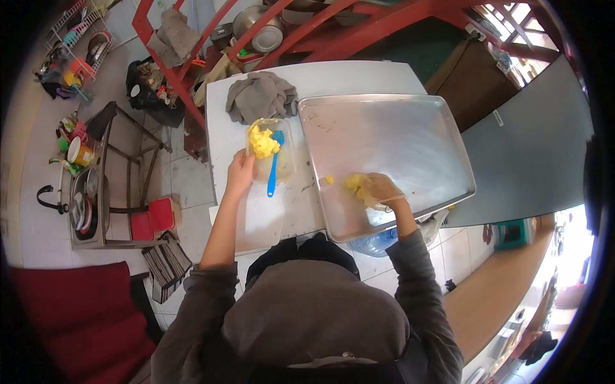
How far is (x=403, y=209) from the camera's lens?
1.211 ft

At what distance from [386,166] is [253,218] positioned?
40.8 cm

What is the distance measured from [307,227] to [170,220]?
1050 millimetres

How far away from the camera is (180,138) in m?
1.32

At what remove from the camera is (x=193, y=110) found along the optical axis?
2.445ft

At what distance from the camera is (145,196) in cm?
123.0

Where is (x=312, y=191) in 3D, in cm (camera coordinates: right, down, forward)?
(3.1, 1.2, 49.0)

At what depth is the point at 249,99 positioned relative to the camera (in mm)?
460

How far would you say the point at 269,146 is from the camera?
445mm

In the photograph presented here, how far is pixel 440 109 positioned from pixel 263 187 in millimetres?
711

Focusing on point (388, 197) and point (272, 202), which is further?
point (272, 202)

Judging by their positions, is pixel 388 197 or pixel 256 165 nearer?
pixel 388 197

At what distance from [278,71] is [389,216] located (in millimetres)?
544

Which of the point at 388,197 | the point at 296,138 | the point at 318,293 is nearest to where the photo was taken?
the point at 318,293

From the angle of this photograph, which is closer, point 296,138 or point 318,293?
point 318,293

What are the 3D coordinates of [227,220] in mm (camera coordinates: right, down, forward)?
(-138, 65, 355)

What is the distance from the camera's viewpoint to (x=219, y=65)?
22.65 inches

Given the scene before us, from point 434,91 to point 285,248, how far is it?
1396 millimetres

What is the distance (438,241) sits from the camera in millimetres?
1301

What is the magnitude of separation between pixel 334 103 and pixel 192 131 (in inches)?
42.08

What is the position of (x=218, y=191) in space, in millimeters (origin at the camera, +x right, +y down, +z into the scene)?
(-208, 11, 475)

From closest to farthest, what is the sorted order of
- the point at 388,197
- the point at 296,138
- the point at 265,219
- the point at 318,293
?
1. the point at 318,293
2. the point at 388,197
3. the point at 265,219
4. the point at 296,138

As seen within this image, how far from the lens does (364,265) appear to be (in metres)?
1.27
